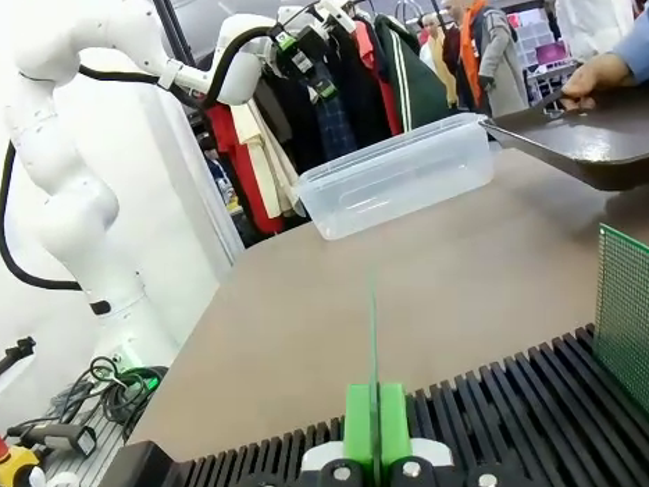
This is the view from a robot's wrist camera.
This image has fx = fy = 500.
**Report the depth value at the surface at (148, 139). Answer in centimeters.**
190.9 centimeters.

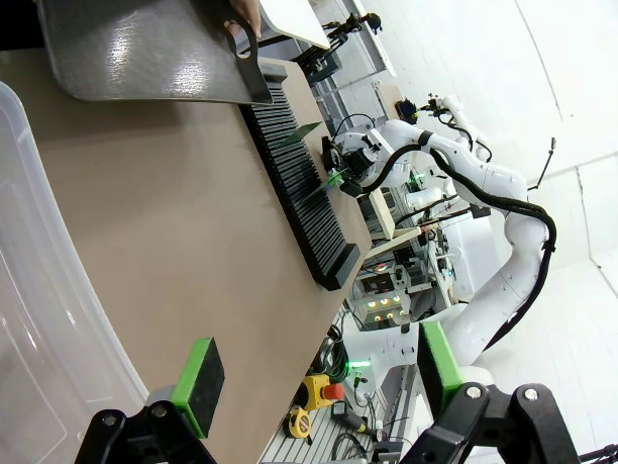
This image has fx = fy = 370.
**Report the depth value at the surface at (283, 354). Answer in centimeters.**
56.4 centimeters.

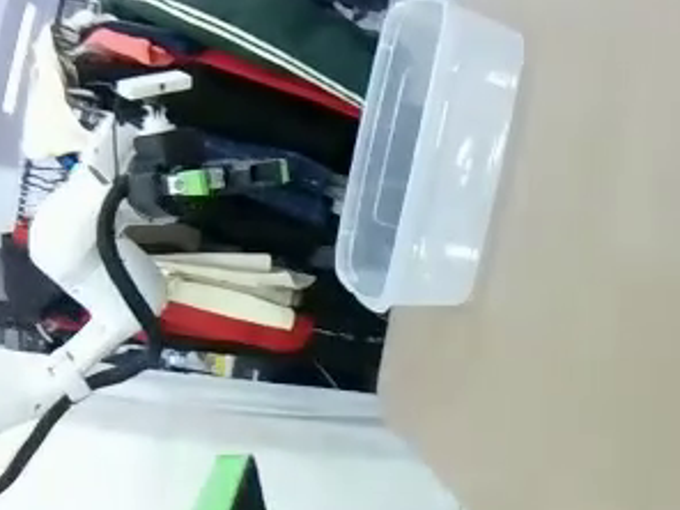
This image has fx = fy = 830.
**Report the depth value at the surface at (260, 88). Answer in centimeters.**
196.2 centimeters.

